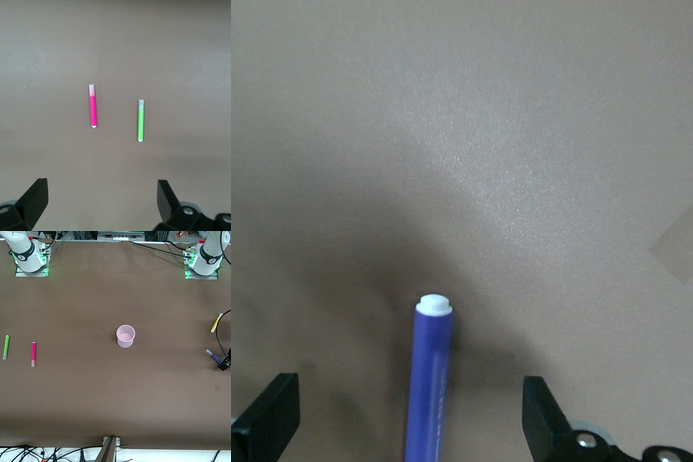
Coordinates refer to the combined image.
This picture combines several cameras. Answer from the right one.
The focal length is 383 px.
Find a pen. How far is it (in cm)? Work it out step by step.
Position in the image: (428, 389)
Edge pixels: (409, 382), (447, 385)
Size in pixels = √((447 - 409)² + (385 - 382)²) = 38 px
True size ≈ 1.6 cm
Distance from the camera = focal length · true size / size in pixels = 383 · 1.6 / 38 = 16.1 cm
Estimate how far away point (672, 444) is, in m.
0.177
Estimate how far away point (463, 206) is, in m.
0.161
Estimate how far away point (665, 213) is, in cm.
16.3
